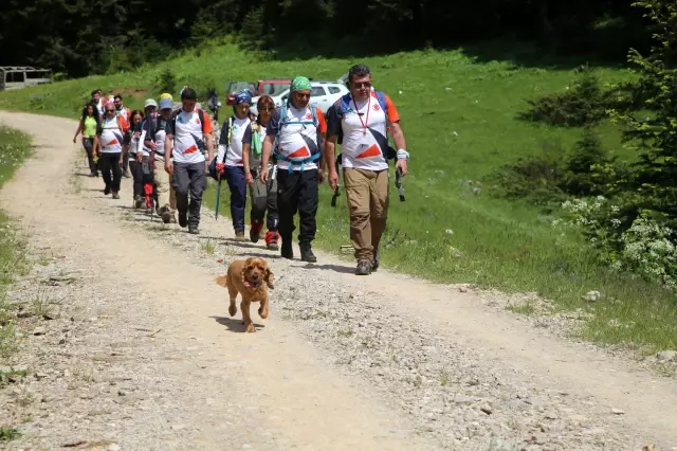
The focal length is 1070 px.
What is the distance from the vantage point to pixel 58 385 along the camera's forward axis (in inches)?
267

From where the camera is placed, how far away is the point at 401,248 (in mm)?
14406

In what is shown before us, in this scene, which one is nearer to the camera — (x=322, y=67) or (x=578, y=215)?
(x=578, y=215)

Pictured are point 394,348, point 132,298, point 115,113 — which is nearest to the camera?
point 394,348

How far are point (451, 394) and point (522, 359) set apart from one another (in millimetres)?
1233

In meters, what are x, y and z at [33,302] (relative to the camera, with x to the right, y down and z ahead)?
(-2.71, 0.68, 9.45)

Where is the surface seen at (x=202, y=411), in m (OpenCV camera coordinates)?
(-0.79, 1.08, 6.23)

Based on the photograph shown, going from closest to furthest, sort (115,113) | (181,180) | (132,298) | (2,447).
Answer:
1. (2,447)
2. (132,298)
3. (181,180)
4. (115,113)

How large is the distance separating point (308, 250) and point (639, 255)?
188 inches

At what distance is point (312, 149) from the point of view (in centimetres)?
1192

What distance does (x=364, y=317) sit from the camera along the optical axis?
905 cm

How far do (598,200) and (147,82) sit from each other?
1599 inches

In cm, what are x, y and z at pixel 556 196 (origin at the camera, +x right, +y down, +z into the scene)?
(558, -74, 2723)

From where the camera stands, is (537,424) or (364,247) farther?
(364,247)

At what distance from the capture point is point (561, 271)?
13055mm

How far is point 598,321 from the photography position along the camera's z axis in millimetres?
9188

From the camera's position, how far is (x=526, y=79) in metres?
44.3

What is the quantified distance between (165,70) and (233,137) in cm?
4280

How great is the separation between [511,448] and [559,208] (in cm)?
2149

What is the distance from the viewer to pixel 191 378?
6961 mm

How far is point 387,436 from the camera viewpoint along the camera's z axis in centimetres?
585

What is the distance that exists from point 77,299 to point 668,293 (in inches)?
258

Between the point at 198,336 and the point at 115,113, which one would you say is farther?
the point at 115,113
